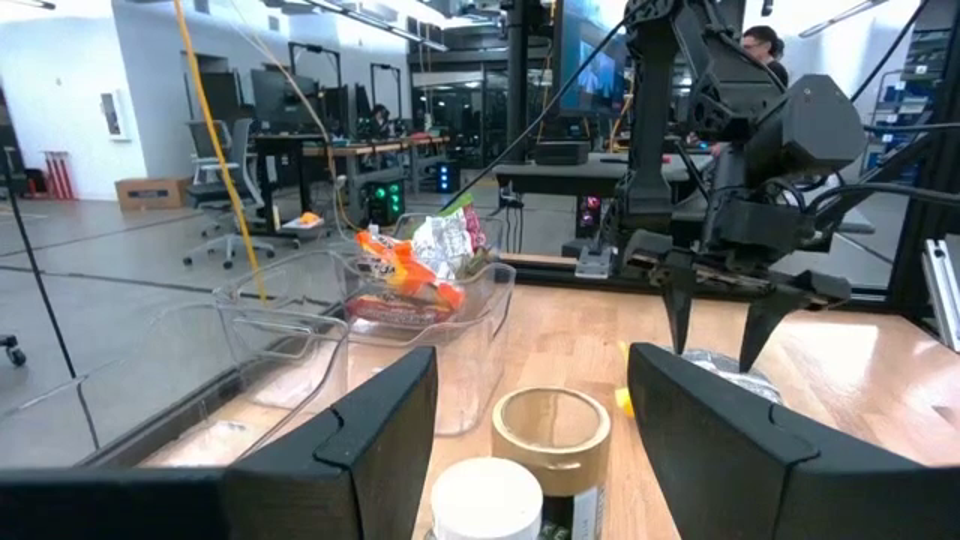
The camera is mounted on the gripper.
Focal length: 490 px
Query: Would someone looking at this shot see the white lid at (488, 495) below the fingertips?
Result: Yes.
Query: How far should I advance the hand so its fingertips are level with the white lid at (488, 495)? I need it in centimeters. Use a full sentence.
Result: The remaining forward travel before the fingers are even with the white lid at (488, 495) is 5.2 centimeters.
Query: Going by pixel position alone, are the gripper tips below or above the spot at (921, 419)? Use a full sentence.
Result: In the image, the gripper tips are above the spot at (921, 419).
